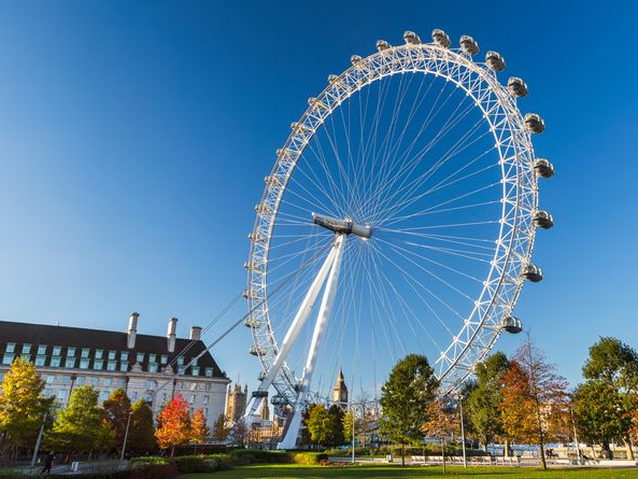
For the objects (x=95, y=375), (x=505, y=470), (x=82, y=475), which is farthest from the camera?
(x=95, y=375)

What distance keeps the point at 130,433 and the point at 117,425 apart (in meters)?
2.37

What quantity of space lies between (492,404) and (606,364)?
13545 mm

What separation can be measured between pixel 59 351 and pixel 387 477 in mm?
66425

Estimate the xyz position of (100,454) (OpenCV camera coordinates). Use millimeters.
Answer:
(-24423, 24032, 54528)

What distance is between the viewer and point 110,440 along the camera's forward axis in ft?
166

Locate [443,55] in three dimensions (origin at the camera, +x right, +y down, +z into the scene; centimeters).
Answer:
(1046, -1547, 4195)

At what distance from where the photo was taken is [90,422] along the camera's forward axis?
45837 mm

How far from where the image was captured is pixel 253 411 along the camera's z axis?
48787 millimetres

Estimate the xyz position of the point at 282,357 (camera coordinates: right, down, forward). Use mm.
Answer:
(-3607, 11570, 48317)

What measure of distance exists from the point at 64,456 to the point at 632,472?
171ft

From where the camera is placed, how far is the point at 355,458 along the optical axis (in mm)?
57763

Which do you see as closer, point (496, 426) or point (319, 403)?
point (496, 426)

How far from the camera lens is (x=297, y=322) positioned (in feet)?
160

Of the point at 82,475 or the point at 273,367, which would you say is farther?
the point at 273,367

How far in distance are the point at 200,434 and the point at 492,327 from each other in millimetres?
37069

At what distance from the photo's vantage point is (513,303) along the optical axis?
39.9 m

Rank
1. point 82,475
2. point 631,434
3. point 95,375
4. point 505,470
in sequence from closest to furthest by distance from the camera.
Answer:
point 82,475 < point 505,470 < point 631,434 < point 95,375

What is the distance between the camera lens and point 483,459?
50595 mm

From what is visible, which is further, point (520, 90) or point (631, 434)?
point (631, 434)

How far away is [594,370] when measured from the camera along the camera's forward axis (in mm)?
56427

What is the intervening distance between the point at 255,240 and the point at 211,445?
96.5 feet

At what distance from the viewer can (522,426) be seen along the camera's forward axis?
122ft
